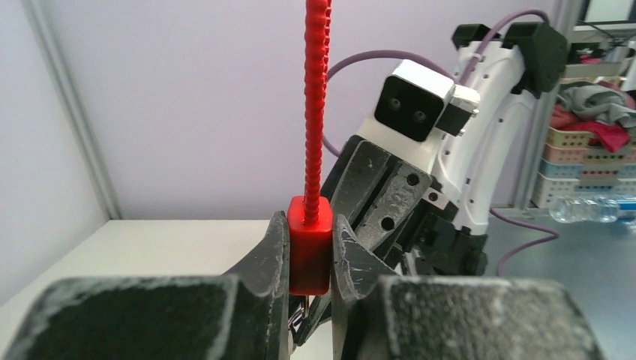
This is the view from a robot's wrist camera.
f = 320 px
From the lens, the point at column 146, row 290 is about 3 cm away.
From the lens, the point at column 268, row 312 is about 5 cm away.
From the lens, the point at column 374, row 269 is about 8 cm away.
From the lens, the point at column 64, row 228 is about 71 cm away.
From the lens, the point at column 333, row 226 is about 12 cm away.
From the lens, the point at column 374, row 191 is about 20 cm away.
The point at column 374, row 191 and the point at column 333, row 226 sit about 9 cm from each other.
The z-distance from the camera to the point at column 452, row 106 is 19 cm.
